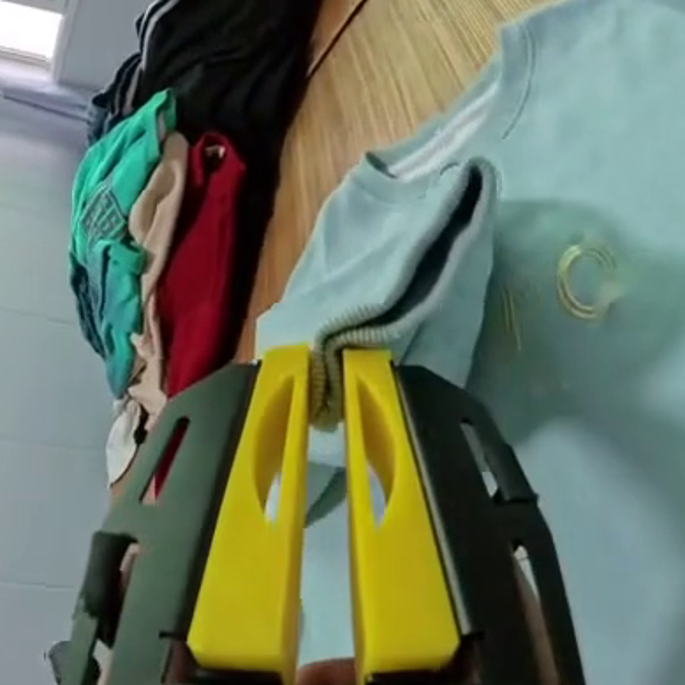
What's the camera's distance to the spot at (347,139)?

Estimated at 61.9cm.

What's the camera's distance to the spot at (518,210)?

Estimated at 34.9cm.

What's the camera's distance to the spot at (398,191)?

Estimated at 47.9cm.

